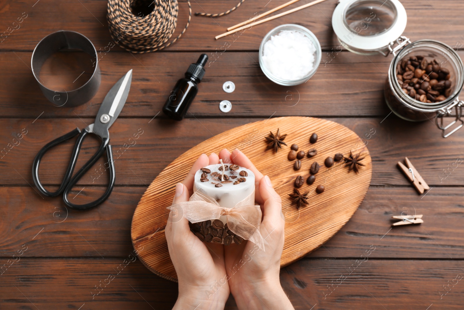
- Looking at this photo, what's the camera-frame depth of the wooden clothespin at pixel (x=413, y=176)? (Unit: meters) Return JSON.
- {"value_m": 0.530}
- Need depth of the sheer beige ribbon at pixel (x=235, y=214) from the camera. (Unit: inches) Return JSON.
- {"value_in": 15.7}
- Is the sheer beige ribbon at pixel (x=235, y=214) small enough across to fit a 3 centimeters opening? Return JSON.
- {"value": false}
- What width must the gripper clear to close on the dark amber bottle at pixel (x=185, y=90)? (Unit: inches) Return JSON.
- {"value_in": 1.0}
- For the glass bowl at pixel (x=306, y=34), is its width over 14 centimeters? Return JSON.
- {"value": false}
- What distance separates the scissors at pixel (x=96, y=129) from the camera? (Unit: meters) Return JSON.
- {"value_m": 0.520}
